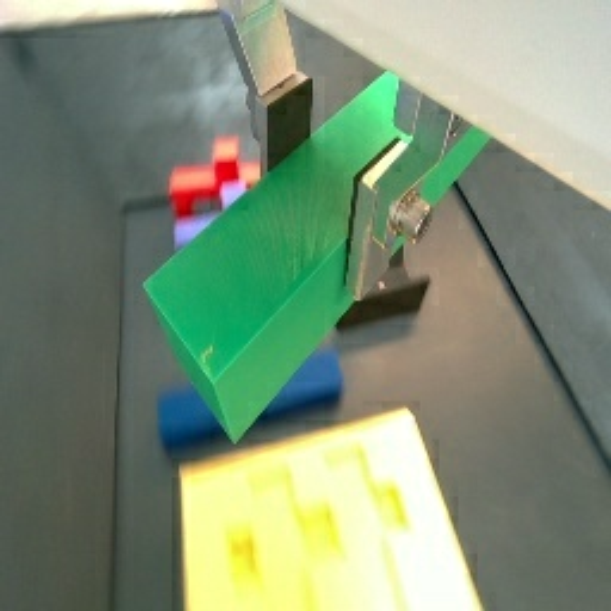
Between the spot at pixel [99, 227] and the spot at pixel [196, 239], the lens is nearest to the spot at pixel [196, 239].
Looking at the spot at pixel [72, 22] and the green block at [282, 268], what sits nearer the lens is the green block at [282, 268].
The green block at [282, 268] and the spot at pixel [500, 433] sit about 0.403 m from each other.
